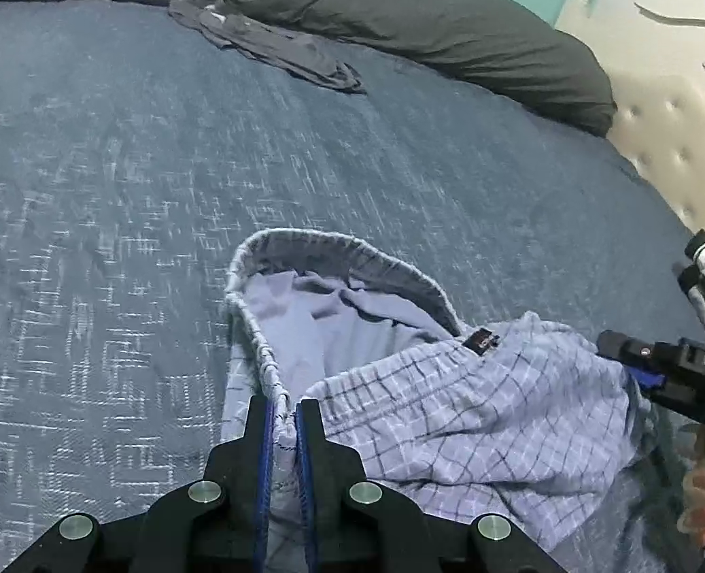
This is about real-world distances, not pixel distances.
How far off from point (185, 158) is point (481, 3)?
34.55 inches

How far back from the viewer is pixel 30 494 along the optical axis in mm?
103

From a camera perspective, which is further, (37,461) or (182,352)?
(182,352)

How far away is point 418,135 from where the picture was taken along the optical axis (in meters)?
0.481

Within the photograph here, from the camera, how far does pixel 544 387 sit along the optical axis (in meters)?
0.168

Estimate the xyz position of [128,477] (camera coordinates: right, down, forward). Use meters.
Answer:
(-0.080, 0.071, 0.127)

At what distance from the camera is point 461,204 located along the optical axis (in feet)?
1.261

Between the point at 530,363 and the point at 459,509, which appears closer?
the point at 459,509

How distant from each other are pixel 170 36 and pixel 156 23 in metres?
0.067

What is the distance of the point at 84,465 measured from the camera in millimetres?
121

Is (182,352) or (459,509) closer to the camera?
(459,509)

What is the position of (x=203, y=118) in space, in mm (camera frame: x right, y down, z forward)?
(-120, -142, 315)

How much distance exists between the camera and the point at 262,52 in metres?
0.482

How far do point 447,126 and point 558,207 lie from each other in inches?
7.40

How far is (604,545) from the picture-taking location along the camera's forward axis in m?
0.192

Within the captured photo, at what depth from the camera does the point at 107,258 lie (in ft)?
0.604

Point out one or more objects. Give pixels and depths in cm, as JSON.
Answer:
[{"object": "dark blue patterned bedspread", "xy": [9, 243], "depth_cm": 16.0}, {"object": "dark grey garment", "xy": [274, 45], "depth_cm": 50.7}]

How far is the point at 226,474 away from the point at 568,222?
53.3 centimetres
